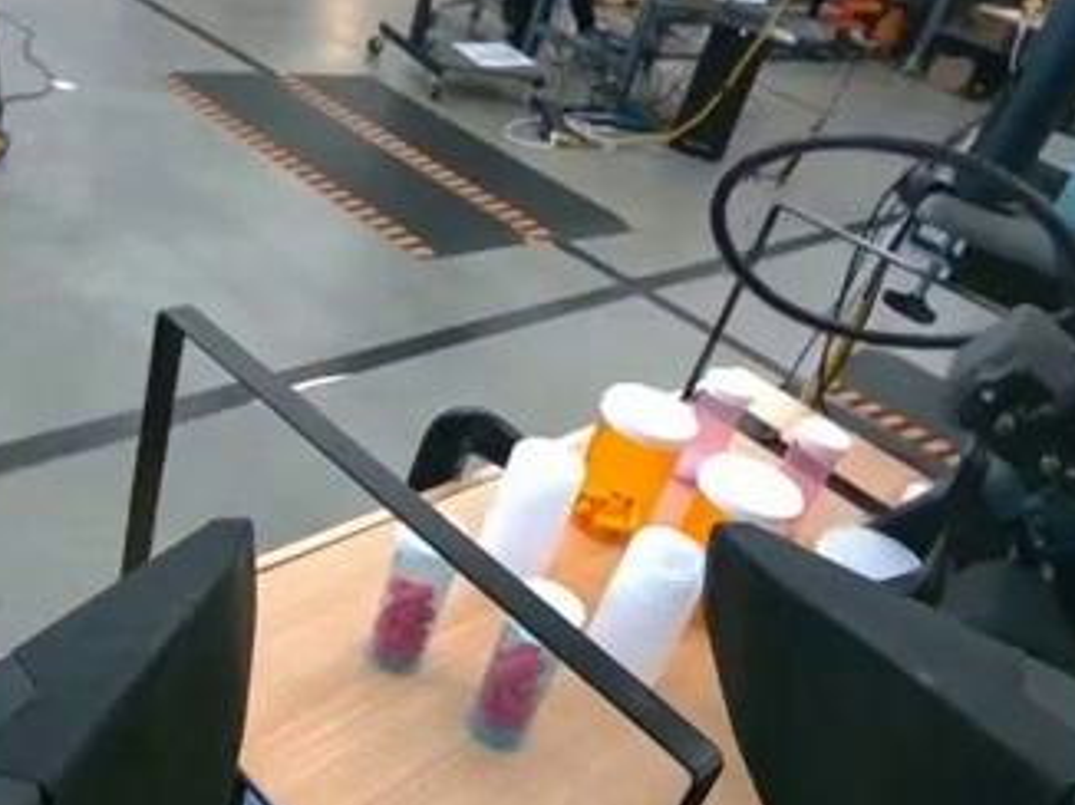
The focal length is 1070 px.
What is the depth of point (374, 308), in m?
2.627
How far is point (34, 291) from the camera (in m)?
2.313
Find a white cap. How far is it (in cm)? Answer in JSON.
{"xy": [647, 414], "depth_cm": 49.3}
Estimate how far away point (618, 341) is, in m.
2.776
